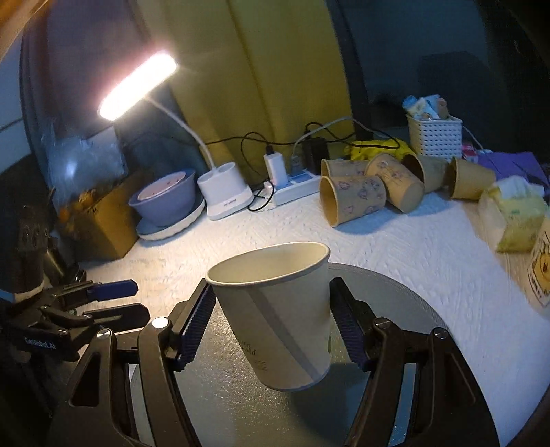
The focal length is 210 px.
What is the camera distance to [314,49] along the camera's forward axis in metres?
0.273

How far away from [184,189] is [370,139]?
397mm

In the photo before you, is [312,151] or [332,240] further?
[312,151]

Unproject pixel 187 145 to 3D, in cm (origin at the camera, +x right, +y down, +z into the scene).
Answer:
(-18.5, -17.3, 41.3)

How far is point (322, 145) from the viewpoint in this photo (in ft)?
1.211

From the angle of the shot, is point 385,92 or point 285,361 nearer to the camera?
point 285,361

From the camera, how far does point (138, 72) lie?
0.196 meters

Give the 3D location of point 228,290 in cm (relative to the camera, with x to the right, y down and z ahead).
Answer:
(-1.9, 2.7, 8.6)

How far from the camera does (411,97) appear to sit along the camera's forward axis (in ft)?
0.954

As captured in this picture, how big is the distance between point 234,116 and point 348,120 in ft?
0.754

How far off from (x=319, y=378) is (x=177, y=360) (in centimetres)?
8.4

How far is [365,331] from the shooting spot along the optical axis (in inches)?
2.66

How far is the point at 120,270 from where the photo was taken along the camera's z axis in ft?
1.116

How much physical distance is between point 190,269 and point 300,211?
20.0 cm

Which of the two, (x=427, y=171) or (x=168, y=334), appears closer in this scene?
(x=168, y=334)

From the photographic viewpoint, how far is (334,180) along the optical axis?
10.38 inches

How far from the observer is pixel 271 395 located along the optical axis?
128 millimetres

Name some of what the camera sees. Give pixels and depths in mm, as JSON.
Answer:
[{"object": "white paper cup", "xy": [278, 316], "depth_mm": 83}, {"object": "round grey mat", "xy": [383, 295], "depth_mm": 177}]
